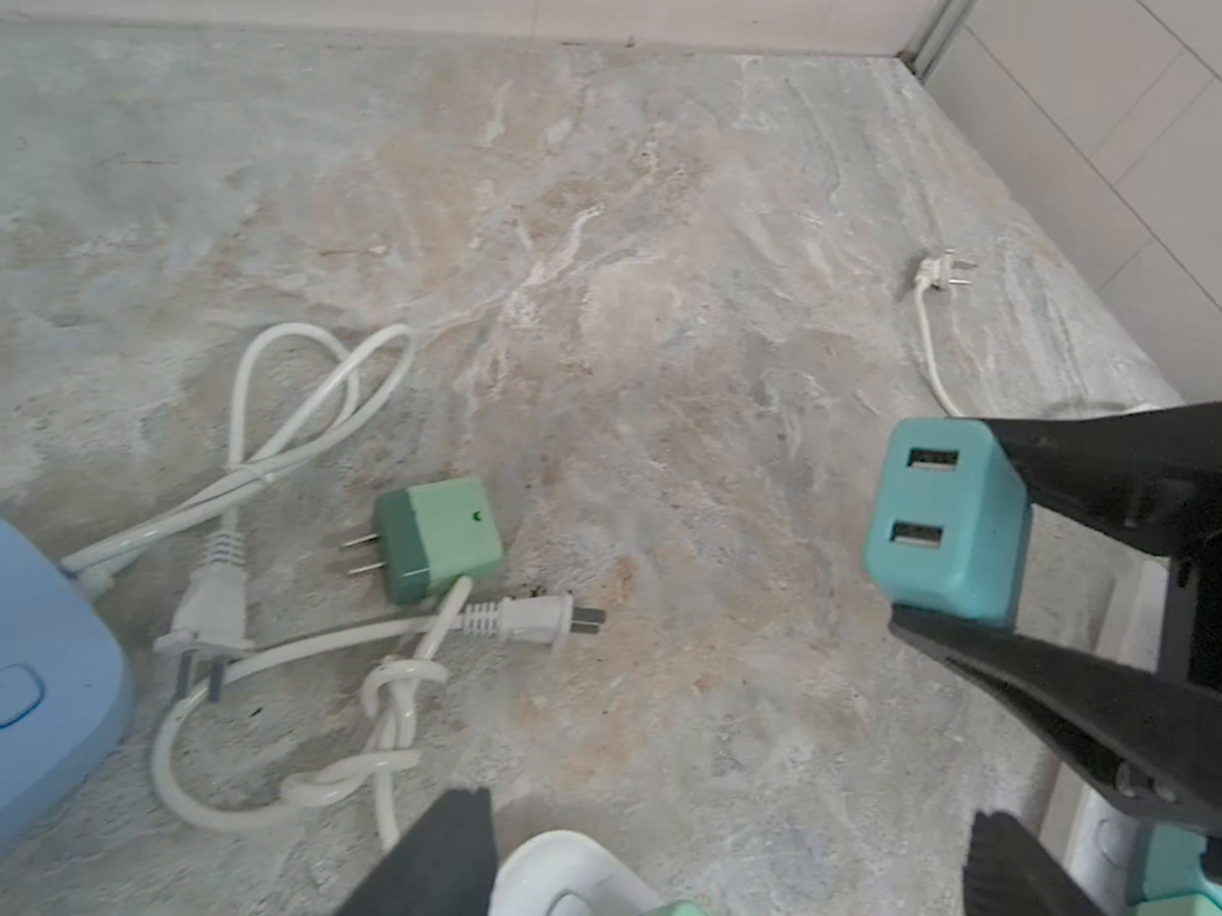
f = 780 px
**Someone behind the camera is looking at the teal two-port plug near column 945, row 529. Which way should they turn their head to see the loose green plug near column 439, row 541, right or left?**
Left

**With col = 1 - int(2 * x / width), which index would the teal two-port plug near column 945, row 529 get, column 0 or column 1?**
Column 0

**If a depth map placed the teal two-port plug near column 945, row 529 at the distance where the loose green plug near column 439, row 541 really is, would the mapped distance for the teal two-port plug near column 945, row 529 be too high or too low?**
Too high

